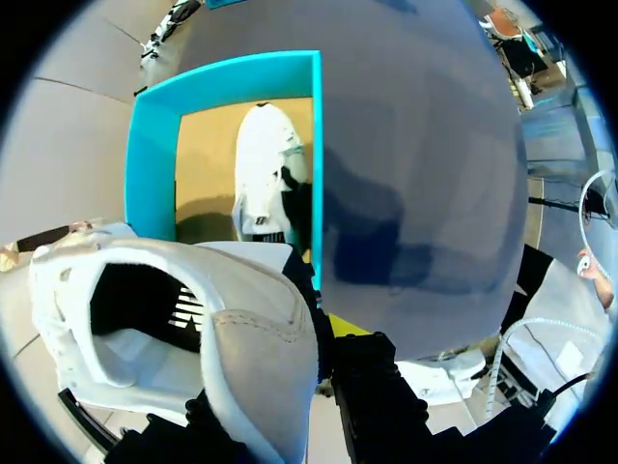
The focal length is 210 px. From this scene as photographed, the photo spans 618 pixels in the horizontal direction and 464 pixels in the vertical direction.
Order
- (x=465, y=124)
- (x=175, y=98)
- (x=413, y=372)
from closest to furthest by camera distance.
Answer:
(x=175, y=98) → (x=465, y=124) → (x=413, y=372)

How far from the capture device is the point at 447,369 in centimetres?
114.9

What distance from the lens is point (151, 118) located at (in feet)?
0.760

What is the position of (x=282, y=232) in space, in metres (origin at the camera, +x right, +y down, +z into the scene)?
(-0.032, -0.006, 0.263)

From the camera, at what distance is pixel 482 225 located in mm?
350

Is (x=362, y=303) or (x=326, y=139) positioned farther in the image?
(x=362, y=303)

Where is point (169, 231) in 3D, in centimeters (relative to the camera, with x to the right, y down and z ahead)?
(-27.5, -1.1, 34.1)

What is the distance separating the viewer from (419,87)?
0.296 m

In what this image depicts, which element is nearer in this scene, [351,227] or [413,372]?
[351,227]

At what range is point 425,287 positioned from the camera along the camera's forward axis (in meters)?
0.383

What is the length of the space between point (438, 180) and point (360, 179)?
169 millimetres

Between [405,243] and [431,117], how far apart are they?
0.271 metres

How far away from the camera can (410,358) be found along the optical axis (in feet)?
1.398

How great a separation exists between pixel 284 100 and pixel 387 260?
36.1cm

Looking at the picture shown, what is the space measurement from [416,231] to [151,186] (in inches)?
19.76

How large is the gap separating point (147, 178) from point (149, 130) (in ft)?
0.281

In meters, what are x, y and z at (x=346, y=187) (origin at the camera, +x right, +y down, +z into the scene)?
(0.068, -0.088, 0.348)

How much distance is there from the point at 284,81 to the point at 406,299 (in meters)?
0.470

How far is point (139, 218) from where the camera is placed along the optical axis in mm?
252

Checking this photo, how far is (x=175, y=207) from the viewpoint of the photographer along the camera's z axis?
14.00 inches

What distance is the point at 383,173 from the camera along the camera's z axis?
0.340 metres

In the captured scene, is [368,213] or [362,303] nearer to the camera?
[368,213]

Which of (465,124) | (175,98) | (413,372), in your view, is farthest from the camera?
(413,372)
